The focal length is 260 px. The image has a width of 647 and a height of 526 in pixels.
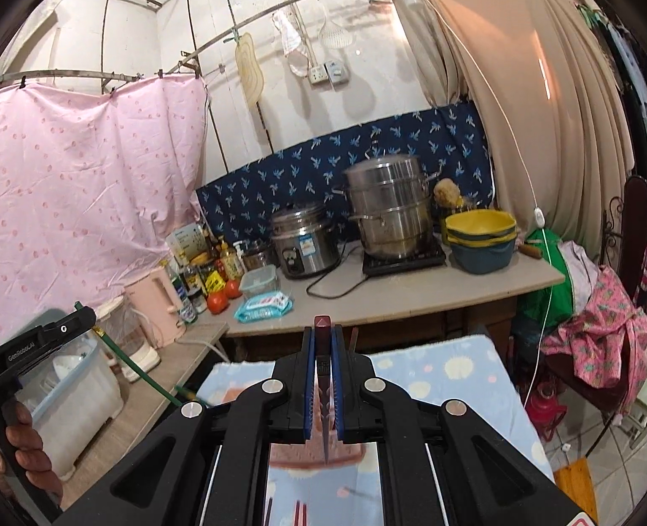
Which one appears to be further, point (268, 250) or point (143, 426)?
point (268, 250)

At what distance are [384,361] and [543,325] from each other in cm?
62.8

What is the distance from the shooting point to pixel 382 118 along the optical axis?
975 mm

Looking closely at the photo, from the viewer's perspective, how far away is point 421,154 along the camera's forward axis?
100.8 cm

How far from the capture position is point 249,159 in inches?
49.71

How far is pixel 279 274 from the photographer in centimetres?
114.0

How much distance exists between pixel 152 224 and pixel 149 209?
72 mm

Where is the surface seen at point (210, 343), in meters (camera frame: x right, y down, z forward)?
(-0.335, 0.234, 0.695)

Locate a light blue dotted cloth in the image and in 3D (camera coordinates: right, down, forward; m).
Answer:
[449,375], at (0.244, 0.216, 0.430)

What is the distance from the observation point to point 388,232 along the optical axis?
2.620ft

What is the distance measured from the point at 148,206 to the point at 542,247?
1613 millimetres

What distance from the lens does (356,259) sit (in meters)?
1.066

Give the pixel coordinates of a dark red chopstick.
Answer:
[304,519]

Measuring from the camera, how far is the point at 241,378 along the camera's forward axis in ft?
1.875

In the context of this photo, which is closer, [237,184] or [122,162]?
[122,162]

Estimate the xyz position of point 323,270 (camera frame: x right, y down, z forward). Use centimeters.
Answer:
(0.0, 2.9, 101.4)

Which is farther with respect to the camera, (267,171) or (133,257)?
(267,171)

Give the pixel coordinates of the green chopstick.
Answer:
[128,362]

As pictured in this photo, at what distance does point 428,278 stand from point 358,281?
0.235 meters

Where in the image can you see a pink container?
(318,453)

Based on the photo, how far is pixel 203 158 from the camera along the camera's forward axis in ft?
4.253
